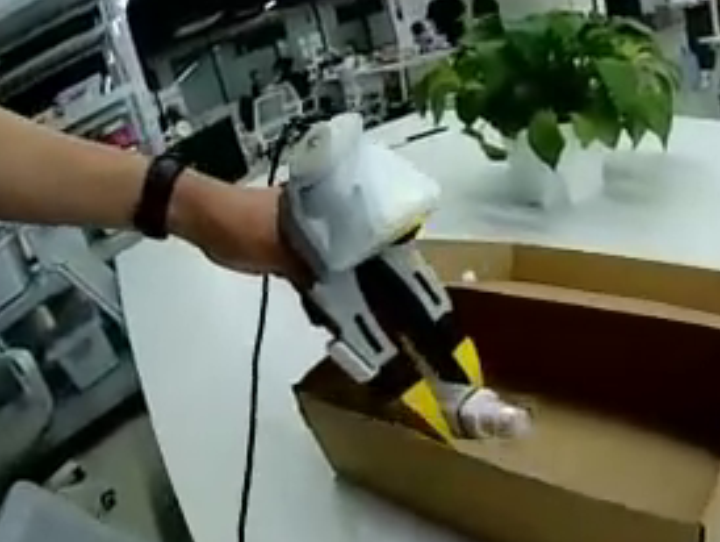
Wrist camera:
<question>Estimate the camera's range to the spot at x=482, y=361. [centimetres] Round it. Number only.</question>
<answer>46</answer>
<question>Can you see whether the spot at x=405, y=364 or the spot at x=513, y=311 is farther from the camera?</question>
<answer>spot at x=513, y=311</answer>
<question>Is the spot at x=77, y=117 more than 400 cm from where the picture was taken? Yes or no?</question>
<answer>No</answer>
